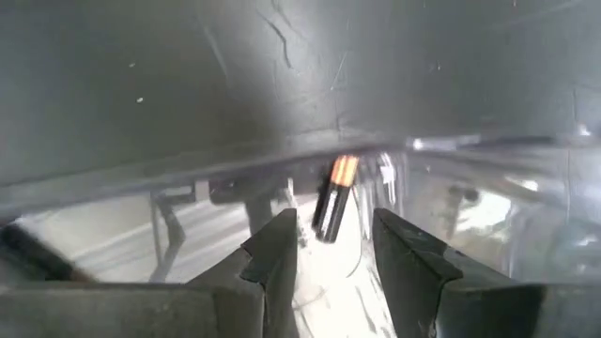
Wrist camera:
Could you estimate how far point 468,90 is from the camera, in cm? 15.9
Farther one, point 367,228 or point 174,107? point 367,228
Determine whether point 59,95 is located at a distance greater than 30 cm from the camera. no
